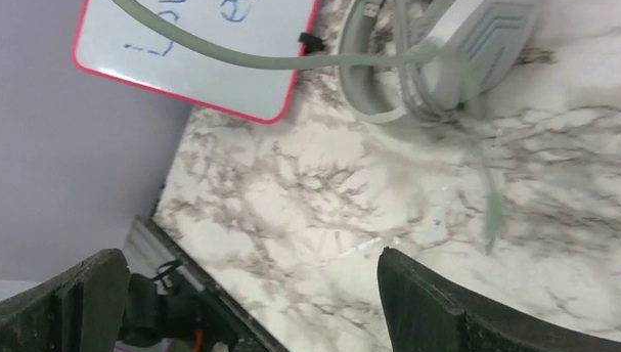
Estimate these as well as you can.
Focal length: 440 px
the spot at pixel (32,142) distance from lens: 69.3 centimetres
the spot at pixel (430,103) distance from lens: 40.6 centimetres
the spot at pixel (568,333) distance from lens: 8.4 centimetres
